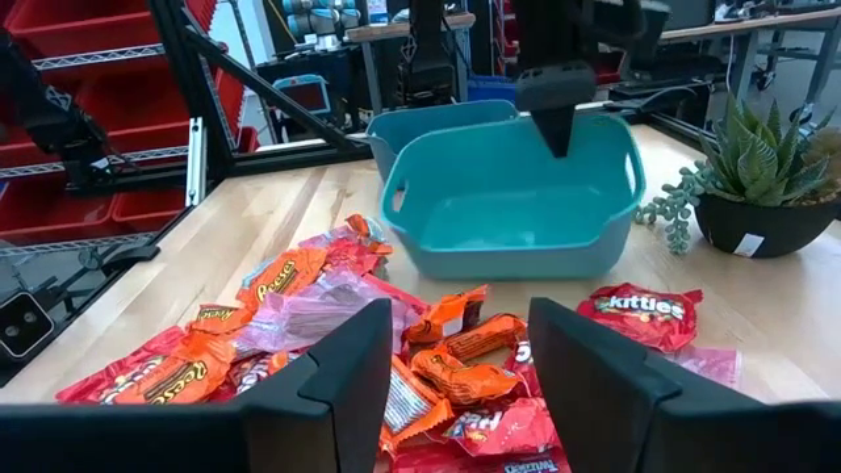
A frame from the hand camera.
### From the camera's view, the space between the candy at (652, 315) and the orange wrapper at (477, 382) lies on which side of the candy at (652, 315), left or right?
Left.

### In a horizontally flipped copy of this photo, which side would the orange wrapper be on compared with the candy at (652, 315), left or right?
Right.

